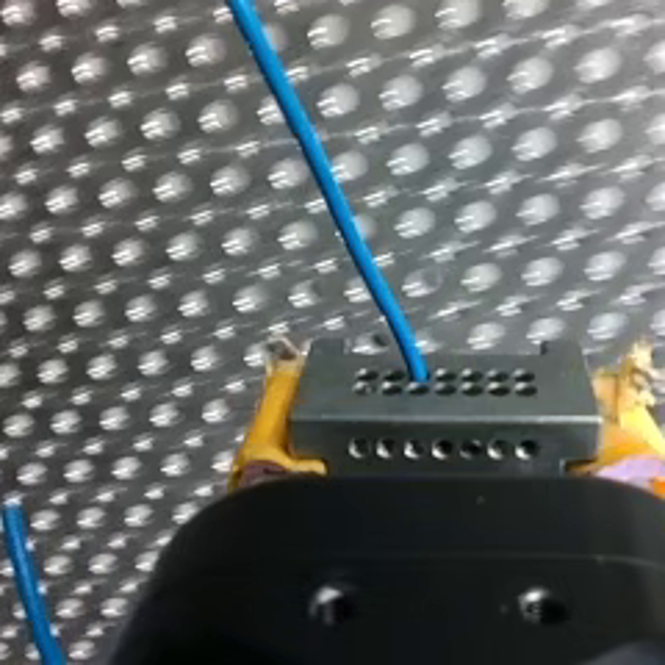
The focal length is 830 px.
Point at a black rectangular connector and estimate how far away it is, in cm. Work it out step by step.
Position in the image: (502, 417)
Edges: (295, 408), (597, 408)
Size in the image = 597 - 295 = 302 px
Physical size ≈ 4.2 cm
Depth = focal length × physical size / size in the image = 830 × 4.2 / 302 = 11.5 cm
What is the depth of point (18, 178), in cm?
28.5
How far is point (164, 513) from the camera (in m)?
0.32
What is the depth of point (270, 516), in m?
0.08
